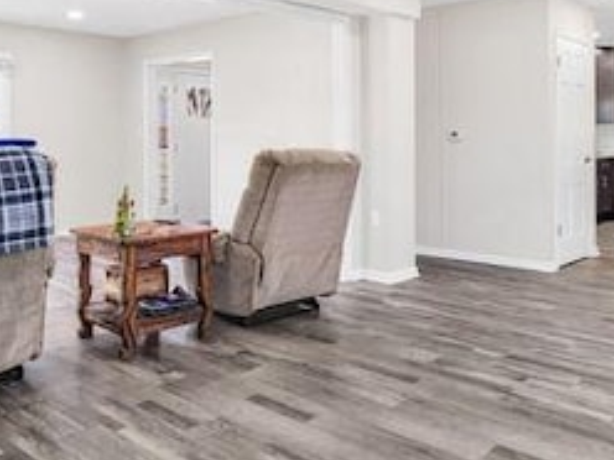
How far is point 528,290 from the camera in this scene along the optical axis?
513cm

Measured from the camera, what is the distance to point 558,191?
592cm

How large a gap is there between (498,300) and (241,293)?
1.92m

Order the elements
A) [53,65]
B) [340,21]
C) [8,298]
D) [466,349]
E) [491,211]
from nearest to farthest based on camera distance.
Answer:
[8,298]
[466,349]
[340,21]
[491,211]
[53,65]

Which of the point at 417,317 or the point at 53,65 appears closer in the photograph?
the point at 417,317

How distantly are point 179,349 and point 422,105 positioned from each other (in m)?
3.86

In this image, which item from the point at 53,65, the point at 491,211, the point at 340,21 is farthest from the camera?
the point at 53,65

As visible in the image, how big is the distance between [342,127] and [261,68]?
5.60 ft

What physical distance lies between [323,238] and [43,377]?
1760 mm

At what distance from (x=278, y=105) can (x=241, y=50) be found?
827mm

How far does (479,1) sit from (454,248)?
233 centimetres

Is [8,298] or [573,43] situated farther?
[573,43]

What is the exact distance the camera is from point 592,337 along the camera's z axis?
13.0 ft

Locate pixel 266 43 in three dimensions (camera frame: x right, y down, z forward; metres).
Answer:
(-0.42, -1.93, 6.65)

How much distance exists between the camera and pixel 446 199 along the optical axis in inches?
255

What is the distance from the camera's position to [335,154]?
4007mm

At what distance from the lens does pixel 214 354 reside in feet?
11.9

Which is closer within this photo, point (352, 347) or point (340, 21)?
point (352, 347)

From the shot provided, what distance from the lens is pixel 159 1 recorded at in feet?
19.9

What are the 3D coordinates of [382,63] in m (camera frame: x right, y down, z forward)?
(0.60, -1.36, 5.26)

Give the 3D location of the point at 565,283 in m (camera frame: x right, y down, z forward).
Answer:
(2.02, 0.38, 5.40)

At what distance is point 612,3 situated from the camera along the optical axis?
630 cm

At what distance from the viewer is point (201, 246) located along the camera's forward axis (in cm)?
387
